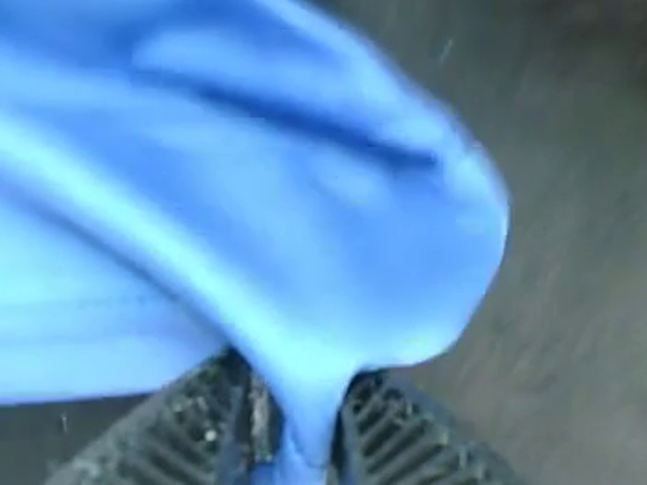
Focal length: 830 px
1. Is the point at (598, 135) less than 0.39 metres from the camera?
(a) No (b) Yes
(b)
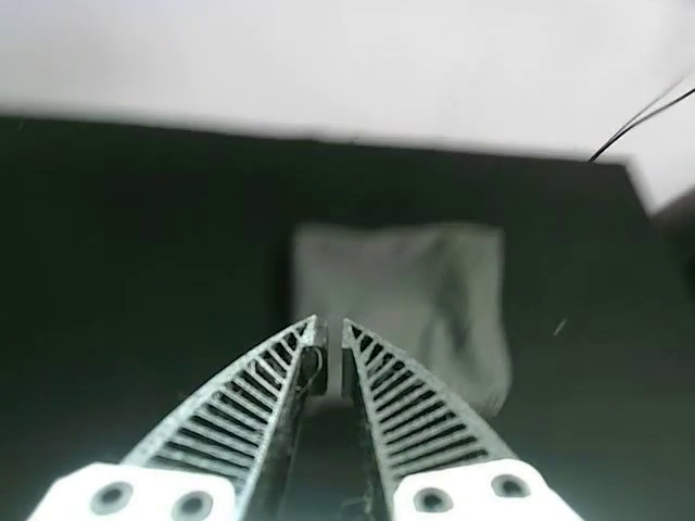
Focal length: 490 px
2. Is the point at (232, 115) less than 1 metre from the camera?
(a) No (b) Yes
(b)
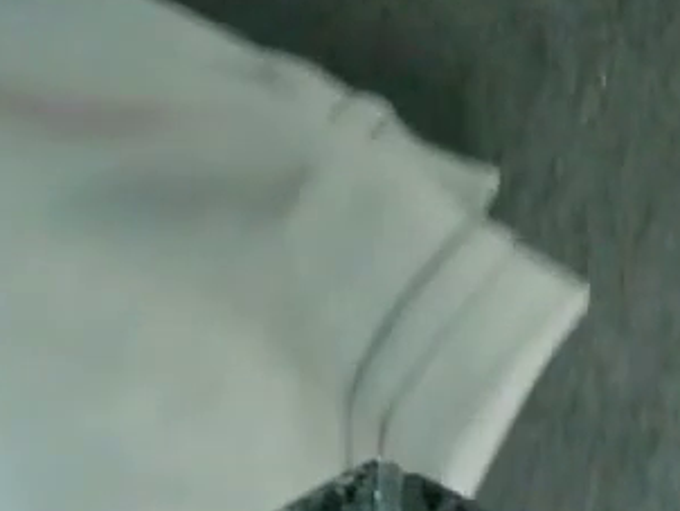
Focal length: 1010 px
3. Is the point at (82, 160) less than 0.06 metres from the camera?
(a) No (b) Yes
(a)
